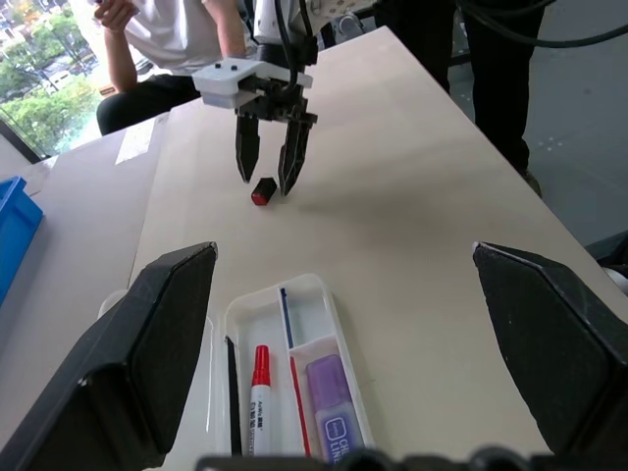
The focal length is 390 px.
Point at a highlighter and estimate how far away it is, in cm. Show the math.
Position in the image: (332, 404)
Opposite edges: (314, 414), (353, 403)
Apparent size = √((353 - 314)² + (414 - 403)²) = 41 px
Actual size ≈ 2.5 cm
Depth = focal length × actual size / apparent size = 390 × 2.5 / 41 = 23.8 cm
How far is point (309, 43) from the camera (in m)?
0.33
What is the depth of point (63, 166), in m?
0.68
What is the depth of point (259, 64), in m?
0.30
